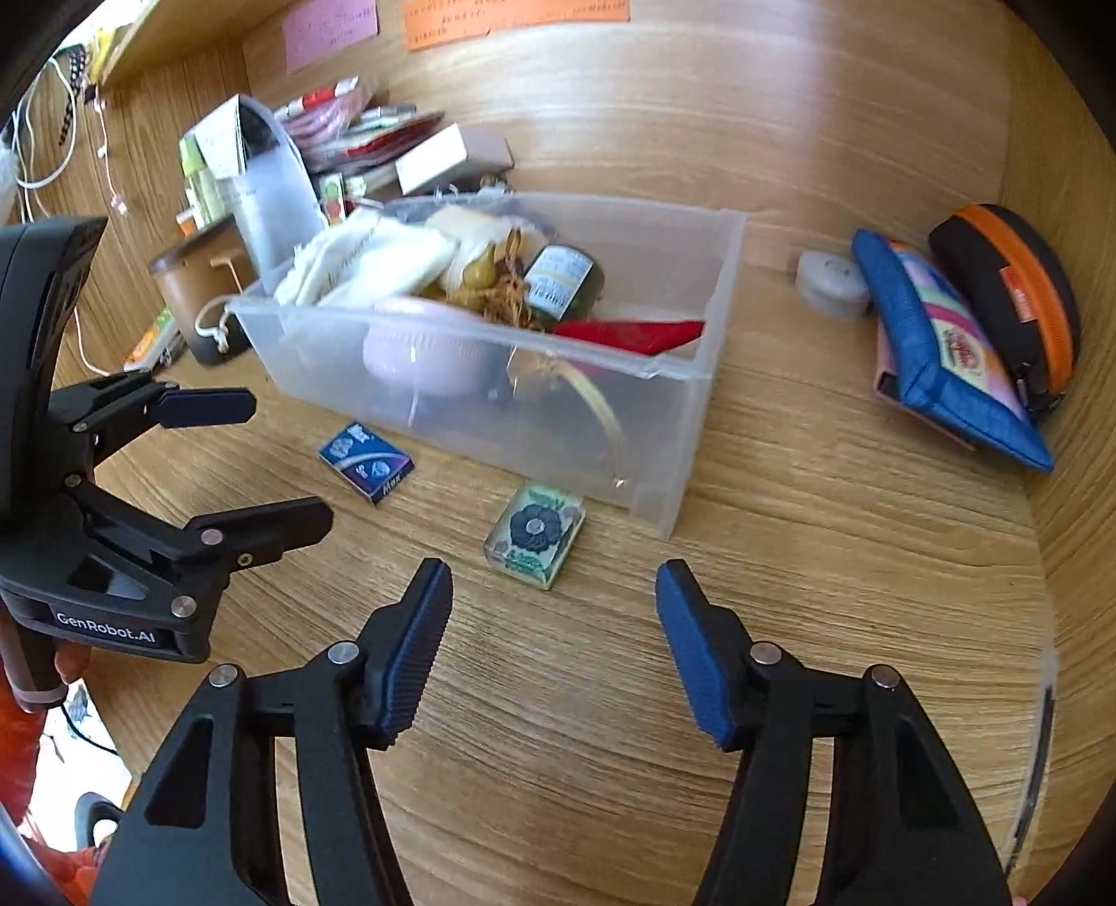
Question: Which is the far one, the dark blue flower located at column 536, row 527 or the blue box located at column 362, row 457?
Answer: The blue box.

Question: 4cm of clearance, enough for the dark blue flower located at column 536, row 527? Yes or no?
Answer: Yes.

